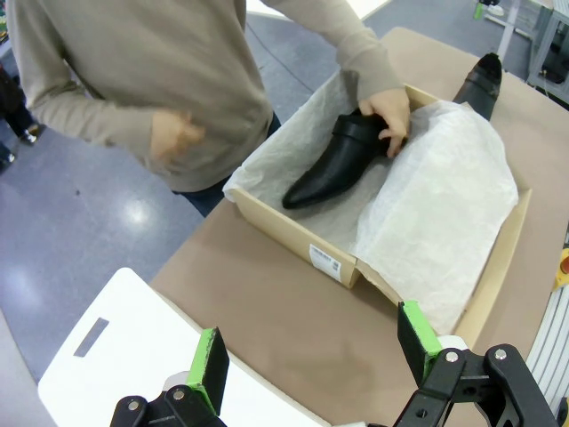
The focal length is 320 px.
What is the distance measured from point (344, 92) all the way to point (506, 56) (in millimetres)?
2552

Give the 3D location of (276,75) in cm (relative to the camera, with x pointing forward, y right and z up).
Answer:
(202.4, -5.2, 96.1)

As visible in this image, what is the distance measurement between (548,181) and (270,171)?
579 mm

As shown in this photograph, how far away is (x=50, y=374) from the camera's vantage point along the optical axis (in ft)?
1.080

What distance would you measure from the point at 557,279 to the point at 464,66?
56.7cm

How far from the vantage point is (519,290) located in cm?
43.6

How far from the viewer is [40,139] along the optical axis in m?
2.327

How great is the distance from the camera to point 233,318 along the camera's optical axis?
1.587 ft

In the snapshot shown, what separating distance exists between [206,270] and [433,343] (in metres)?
0.469

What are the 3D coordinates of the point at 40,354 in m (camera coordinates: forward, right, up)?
(1.446, -1.500, -0.835)

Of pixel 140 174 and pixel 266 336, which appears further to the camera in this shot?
pixel 140 174

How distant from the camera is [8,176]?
218.6 centimetres

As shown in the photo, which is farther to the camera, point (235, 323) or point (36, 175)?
point (36, 175)

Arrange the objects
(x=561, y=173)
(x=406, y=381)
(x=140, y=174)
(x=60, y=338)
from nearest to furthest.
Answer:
(x=406, y=381) → (x=561, y=173) → (x=60, y=338) → (x=140, y=174)

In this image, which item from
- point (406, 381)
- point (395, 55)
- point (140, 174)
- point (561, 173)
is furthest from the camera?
point (140, 174)

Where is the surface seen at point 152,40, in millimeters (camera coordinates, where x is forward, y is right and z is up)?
(432, -211, 284)

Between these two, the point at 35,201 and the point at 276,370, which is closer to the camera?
the point at 276,370

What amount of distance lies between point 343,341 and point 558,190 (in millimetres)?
548

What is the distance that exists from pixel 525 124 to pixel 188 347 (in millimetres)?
837

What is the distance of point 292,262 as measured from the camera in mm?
513

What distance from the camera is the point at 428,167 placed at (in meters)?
0.429

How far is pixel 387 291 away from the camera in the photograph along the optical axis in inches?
14.91

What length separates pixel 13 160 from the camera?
7.480ft
